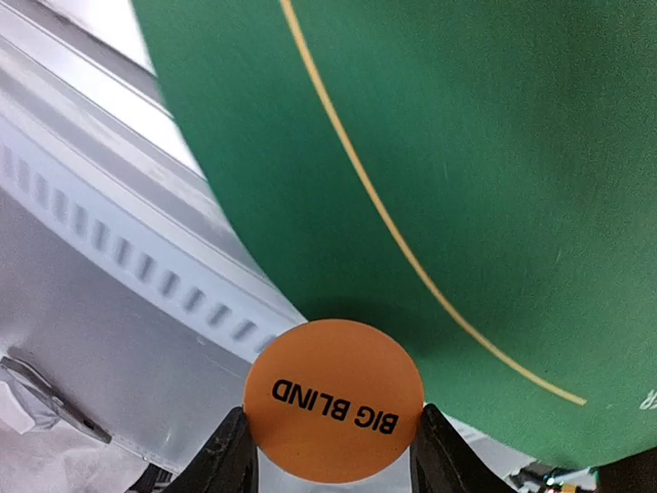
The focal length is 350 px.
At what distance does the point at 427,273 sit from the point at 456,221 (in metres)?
0.018

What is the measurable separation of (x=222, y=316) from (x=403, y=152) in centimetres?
8.9

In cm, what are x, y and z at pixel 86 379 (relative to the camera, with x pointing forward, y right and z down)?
(21.7, -19.3, 10.7)

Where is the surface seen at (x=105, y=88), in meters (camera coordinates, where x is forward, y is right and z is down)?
(0.075, -0.061, -0.042)

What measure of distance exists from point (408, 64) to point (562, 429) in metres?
0.171

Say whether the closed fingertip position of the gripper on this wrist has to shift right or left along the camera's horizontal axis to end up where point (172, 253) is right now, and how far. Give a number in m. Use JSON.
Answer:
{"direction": "left", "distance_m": 0.054}

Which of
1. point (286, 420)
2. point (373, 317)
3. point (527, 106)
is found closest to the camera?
point (527, 106)

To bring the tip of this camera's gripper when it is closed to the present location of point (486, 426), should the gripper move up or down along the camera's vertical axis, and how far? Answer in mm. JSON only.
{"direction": "down", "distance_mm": 28}

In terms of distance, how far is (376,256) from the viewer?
0.092 meters

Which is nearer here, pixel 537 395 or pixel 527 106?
pixel 527 106

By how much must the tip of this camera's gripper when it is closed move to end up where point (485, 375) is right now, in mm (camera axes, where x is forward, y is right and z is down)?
(20, 55, -4)

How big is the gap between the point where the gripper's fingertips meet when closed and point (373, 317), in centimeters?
3.4

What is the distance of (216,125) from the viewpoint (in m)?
0.077

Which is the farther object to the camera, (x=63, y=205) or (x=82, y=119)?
(x=63, y=205)

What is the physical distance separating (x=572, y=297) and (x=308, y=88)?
9.7 cm

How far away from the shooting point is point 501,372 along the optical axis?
0.112 m

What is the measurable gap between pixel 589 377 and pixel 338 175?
0.415 ft

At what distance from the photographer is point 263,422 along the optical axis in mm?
82

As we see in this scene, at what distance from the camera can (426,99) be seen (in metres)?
0.067

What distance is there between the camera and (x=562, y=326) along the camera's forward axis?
0.098 meters

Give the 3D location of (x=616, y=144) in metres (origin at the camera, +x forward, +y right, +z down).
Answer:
(0.062, 0.068, -0.024)

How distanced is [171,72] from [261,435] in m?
0.093

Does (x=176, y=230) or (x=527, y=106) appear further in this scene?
(x=176, y=230)

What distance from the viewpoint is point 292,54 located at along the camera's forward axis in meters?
0.065

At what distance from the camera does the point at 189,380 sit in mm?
167

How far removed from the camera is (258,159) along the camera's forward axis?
8.1cm

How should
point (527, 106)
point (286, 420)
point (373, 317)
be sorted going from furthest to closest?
point (373, 317) > point (286, 420) > point (527, 106)
